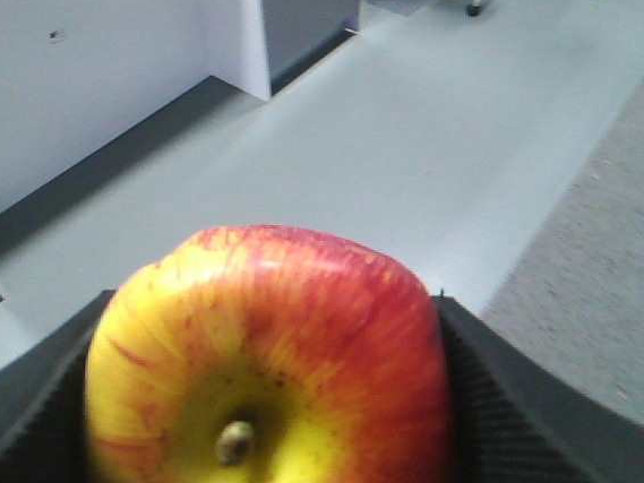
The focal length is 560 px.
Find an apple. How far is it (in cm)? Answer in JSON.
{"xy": [273, 353], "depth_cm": 8.7}
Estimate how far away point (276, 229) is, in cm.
10.4
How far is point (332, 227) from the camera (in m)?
1.691
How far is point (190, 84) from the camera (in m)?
2.235
